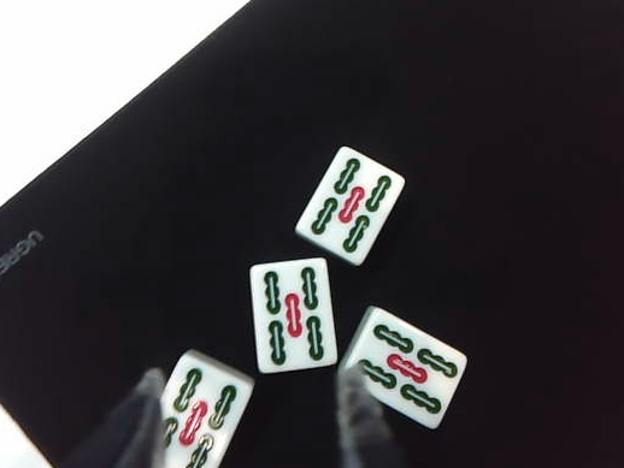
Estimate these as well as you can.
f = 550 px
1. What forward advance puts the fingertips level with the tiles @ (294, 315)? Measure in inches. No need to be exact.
approx. 4 in
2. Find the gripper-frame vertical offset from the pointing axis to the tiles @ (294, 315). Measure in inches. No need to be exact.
down by 3 in
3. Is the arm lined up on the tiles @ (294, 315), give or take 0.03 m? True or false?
false
